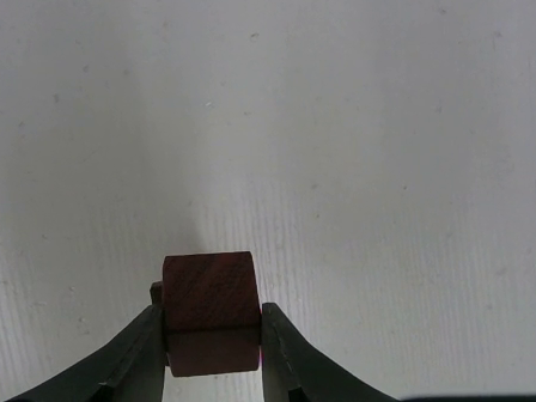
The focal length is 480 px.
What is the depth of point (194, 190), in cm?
23.8
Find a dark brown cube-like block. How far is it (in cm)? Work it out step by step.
Location: (211, 305)
Edge pixels: (207, 253), (216, 374)
Size in the image = sqrt((216 - 207)^2 + (374 - 253)^2) = 121 px
True size: about 3.9 cm
Distance = focal length * true size / size in the image = 480 * 3.9 / 121 = 15.5 cm
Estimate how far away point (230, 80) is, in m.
0.235
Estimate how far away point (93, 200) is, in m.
0.233
